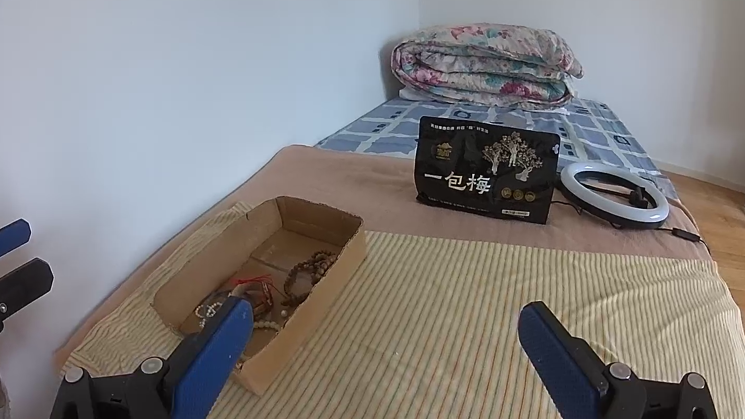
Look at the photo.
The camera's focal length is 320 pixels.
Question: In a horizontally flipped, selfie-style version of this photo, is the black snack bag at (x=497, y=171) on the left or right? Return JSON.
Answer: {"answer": "left"}

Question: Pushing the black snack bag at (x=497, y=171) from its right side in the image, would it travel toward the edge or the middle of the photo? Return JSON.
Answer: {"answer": "the middle"}

